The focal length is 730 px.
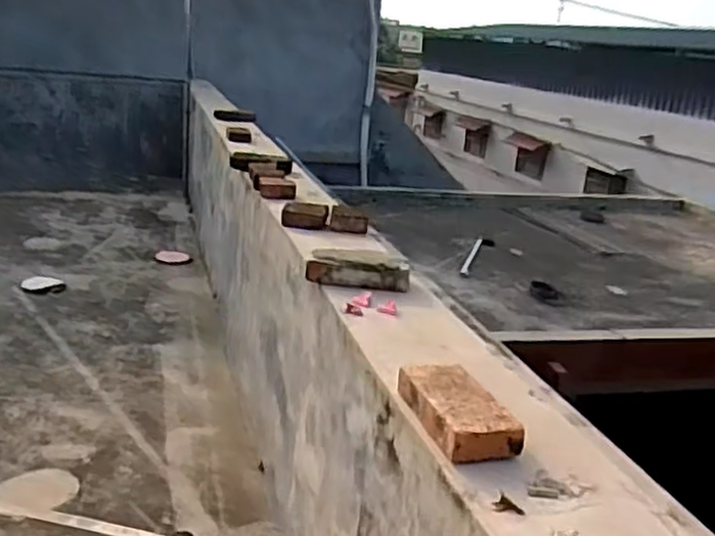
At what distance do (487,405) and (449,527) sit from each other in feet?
0.622

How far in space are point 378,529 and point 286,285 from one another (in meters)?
0.988

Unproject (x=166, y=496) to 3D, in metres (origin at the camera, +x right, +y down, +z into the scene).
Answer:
(-0.639, 0.764, 2.440)

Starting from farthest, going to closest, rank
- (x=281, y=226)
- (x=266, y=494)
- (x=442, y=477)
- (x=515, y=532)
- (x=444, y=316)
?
(x=266, y=494)
(x=281, y=226)
(x=444, y=316)
(x=442, y=477)
(x=515, y=532)

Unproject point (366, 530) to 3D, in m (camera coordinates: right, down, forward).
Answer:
(0.017, 0.485, 1.349)

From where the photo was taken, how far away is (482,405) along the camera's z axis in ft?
3.576

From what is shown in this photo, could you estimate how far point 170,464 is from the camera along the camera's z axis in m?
2.628

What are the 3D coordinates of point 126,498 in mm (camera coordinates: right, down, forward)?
(-765, 763, 2416)

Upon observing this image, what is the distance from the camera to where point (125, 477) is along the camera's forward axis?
2.529 m

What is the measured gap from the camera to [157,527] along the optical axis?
2293 millimetres

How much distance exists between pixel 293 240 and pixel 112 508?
1087 mm

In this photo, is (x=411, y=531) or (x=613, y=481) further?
(x=411, y=531)

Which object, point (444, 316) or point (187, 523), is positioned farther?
point (187, 523)

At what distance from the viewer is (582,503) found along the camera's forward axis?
946mm

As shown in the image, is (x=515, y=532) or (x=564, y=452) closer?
(x=515, y=532)

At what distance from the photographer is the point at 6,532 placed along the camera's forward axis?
2213 mm

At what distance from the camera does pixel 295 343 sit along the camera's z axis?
2004 millimetres

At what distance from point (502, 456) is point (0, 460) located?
7.087 feet

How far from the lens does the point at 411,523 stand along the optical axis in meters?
1.130

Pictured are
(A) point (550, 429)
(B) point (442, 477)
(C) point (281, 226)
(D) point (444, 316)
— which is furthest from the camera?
(C) point (281, 226)

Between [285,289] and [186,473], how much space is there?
878 mm

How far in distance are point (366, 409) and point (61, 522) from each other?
4.613 feet

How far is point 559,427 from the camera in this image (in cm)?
113.1
